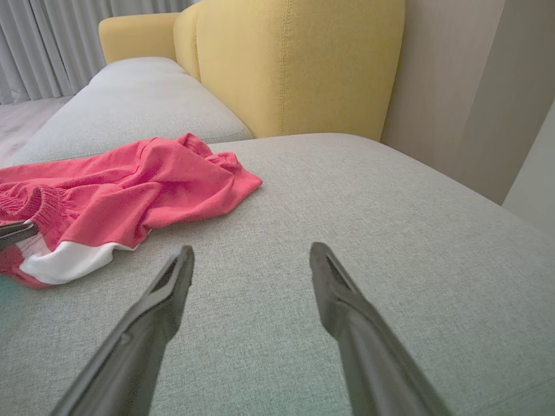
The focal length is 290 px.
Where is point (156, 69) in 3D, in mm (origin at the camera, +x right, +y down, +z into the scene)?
(-691, -794, 1629)

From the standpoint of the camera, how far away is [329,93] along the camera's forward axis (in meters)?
0.66

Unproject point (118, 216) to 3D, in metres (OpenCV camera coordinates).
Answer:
(-0.135, 0.007, 0.231)

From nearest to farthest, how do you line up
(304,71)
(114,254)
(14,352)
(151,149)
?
(14,352)
(114,254)
(151,149)
(304,71)

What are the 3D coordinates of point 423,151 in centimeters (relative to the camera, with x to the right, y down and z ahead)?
(33.5, -13.0, 70.7)

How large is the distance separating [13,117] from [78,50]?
43.68 inches

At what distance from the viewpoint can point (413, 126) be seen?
2.368ft

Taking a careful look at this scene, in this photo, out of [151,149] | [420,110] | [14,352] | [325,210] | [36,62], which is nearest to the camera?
[14,352]

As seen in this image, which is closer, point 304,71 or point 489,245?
point 489,245

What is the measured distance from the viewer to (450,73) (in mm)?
620

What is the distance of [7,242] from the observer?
0.19 metres

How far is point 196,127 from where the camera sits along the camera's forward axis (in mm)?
683

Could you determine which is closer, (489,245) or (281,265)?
(281,265)

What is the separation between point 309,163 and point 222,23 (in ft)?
2.55

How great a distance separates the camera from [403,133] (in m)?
0.75

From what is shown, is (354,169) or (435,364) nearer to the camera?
(435,364)

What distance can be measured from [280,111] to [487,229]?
0.48m

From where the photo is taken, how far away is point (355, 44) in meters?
0.63

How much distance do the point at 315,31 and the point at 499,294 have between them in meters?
0.56

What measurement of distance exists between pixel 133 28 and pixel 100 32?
0.941ft

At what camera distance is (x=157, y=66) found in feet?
5.95

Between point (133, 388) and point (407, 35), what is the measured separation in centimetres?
82.7

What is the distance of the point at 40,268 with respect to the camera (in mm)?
197
